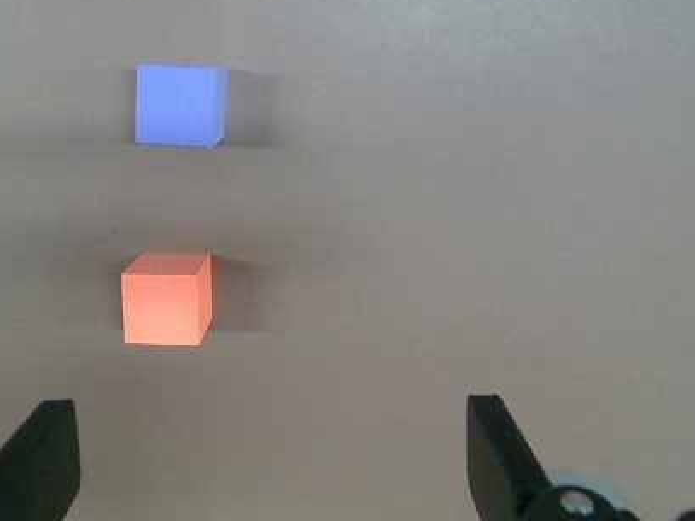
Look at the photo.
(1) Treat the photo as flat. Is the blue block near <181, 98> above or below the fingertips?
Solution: Above
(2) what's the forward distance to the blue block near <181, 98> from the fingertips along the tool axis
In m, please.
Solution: Approx. 0.347 metres
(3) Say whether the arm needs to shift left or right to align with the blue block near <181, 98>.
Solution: Left
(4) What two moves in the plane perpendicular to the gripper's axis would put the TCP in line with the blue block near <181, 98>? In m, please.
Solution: Left: 0.088 metres, up: 0.073 metres
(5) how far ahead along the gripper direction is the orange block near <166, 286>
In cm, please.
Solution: Approx. 36.2 centimetres
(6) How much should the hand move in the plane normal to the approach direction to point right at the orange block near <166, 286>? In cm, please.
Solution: Left: 10.7 centimetres, down: 7.7 centimetres
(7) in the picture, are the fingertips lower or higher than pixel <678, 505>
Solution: Higher
